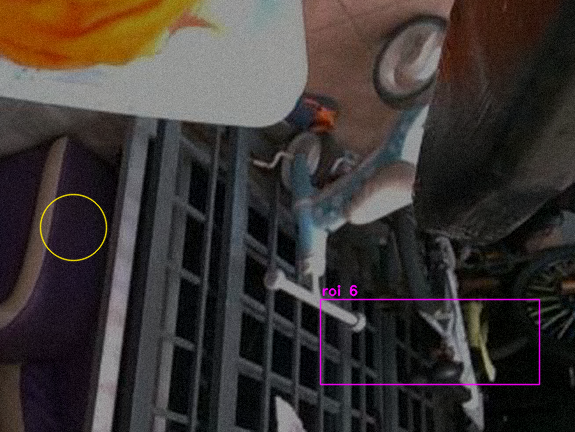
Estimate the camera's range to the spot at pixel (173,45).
18.2 inches
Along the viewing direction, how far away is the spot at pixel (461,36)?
3.4 inches
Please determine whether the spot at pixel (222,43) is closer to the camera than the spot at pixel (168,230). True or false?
true
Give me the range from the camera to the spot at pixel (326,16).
50.5 inches
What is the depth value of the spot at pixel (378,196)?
53.3 inches
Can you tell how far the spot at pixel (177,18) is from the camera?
16.7 inches
